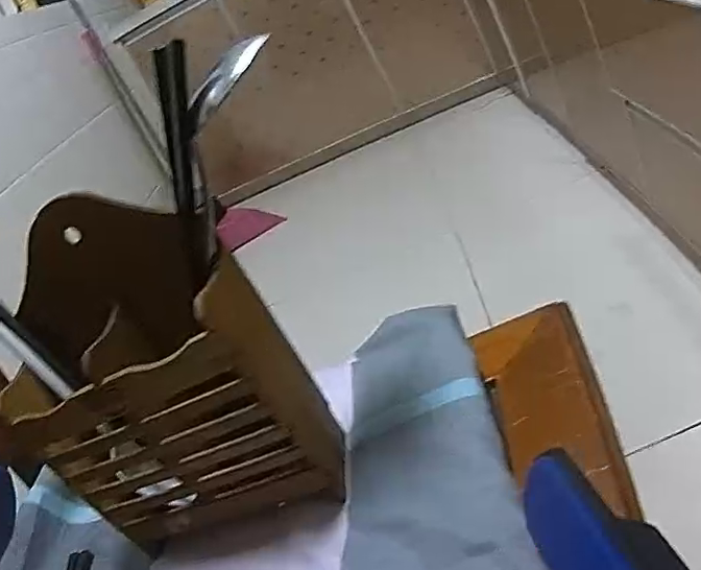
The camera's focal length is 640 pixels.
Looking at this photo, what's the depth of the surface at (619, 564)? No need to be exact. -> approx. 8 centimeters
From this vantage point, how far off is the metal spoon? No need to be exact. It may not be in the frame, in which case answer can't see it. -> approx. 30 centimeters
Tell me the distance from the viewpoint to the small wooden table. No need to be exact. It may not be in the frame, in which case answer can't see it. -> approx. 33 centimeters
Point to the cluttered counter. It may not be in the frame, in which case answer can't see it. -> can't see it
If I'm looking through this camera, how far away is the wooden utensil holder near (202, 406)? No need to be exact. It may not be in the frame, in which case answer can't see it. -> approx. 30 centimeters
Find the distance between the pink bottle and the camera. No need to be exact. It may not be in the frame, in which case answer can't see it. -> can't see it
